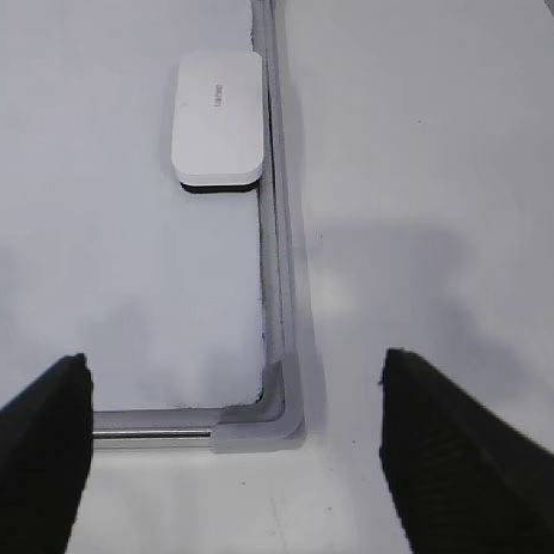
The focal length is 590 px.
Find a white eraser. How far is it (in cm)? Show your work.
Location: (217, 152)
Opposite edges: (174, 122), (263, 122)
Span in pixels = 263 − 174 = 89 px
Real span ≈ 6.0 cm
Depth = focal length × real span / span in pixels = 590 × 6.0 / 89 = 39.8 cm
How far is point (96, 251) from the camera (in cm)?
37.0
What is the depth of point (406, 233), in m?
0.378
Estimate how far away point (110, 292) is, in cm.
35.2
